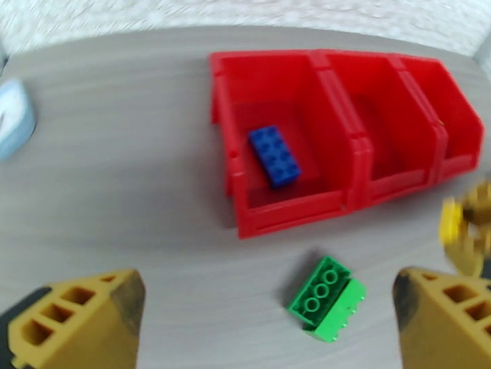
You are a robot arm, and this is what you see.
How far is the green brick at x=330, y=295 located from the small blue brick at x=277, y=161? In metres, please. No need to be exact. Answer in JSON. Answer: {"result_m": 0.15}
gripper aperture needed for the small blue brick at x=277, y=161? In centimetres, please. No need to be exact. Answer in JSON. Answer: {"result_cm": 4}
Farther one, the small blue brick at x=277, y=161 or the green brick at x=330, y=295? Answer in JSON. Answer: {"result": "small blue brick"}
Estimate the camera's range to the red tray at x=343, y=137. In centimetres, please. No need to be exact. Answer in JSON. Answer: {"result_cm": 26}
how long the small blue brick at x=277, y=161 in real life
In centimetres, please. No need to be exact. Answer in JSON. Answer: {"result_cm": 7}
